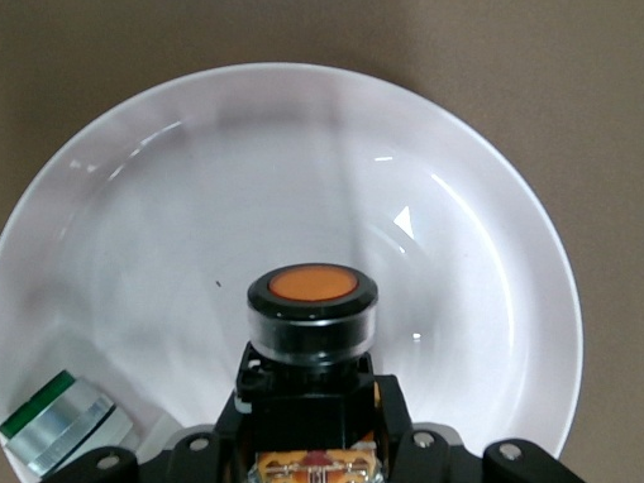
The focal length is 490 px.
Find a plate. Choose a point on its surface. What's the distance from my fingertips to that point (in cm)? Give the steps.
Where the fingertips would meet: pixel (318, 400), depth ≈ 16.4 cm
Plate: pixel (230, 175), depth ≈ 15.6 cm
Forward = object depth - fingertip depth = 15.6 - 16.4 = -0.8 cm
Right of the fingertips ≈ -2.7 cm
Down from the fingertips ≈ -7.5 cm
Distance = √(forward² + right² + down²) = √((-0.8)² + (-2.7)² + (-7.5)²) = 8.0 cm
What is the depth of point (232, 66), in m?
0.15
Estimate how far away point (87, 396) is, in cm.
15.1
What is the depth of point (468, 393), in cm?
17.1
